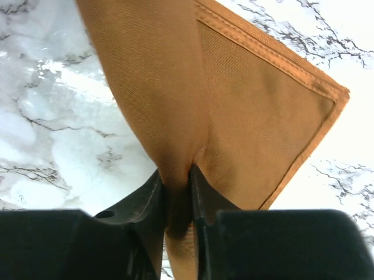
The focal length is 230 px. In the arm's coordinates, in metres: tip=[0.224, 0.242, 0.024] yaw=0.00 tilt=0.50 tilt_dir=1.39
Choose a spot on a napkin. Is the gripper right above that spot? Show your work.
Napkin: pixel (263, 116)
Spot straight below the gripper: (179, 171)
Gap right in the picture ≈ 0.056 m
Gap up in the picture ≈ 0.031 m
Picture right, in the arm's axes = (cos(yaw), sin(yaw)) = (cos(0.00), sin(0.00)) = (1.000, 0.000)
Picture up, in the arm's axes = (-sin(yaw), cos(yaw)) = (0.000, 1.000)
Move = gap right × picture right + gap up × picture up = 0.056 × (1.000, 0.000) + 0.031 × (0.000, 1.000) = (0.056, 0.031) m
Goal = tip + move = (0.224, 0.242) + (0.056, 0.031) = (0.280, 0.273) m
Distance to move = √(0.056² + 0.031²) = 0.064 m
Lined up (within 0.02 m)? 0.064 ≥ 0.02, so no
